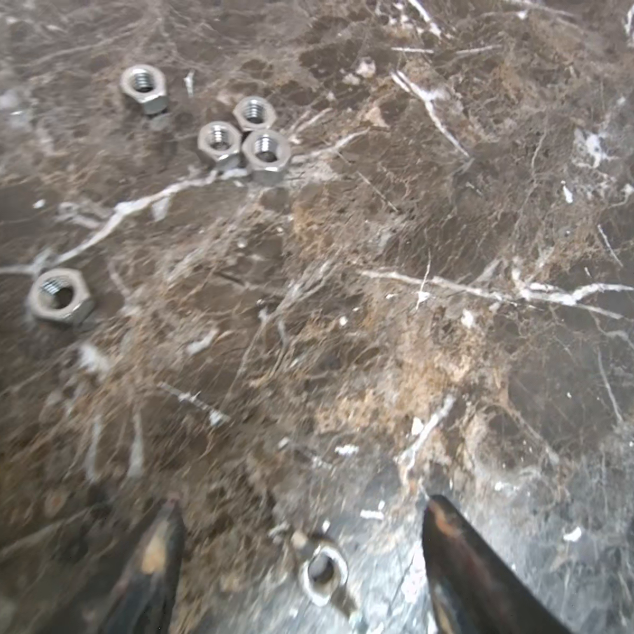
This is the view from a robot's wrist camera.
### If this image were shown on a transparent display and viewed from its front, is the stray nut near 264,146 to the left or right of the silver nut near 145,86? Answer in JSON.
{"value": "right"}

### If the camera were rotated 180 degrees about its viewing axis, would the silver nut near 145,86 appear to the right of the gripper? Answer in JSON.
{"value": "yes"}

